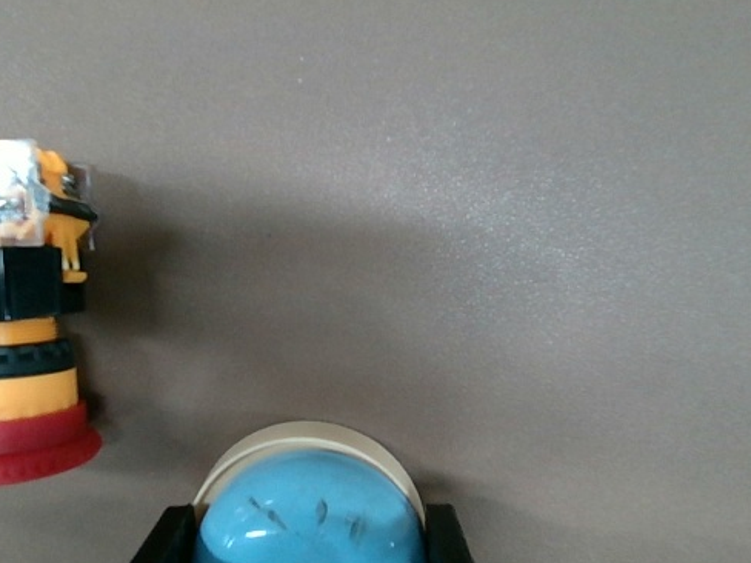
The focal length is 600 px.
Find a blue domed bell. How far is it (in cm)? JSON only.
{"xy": [308, 551], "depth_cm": 12.7}
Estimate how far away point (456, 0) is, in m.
0.147
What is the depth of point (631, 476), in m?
0.160
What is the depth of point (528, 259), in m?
0.154
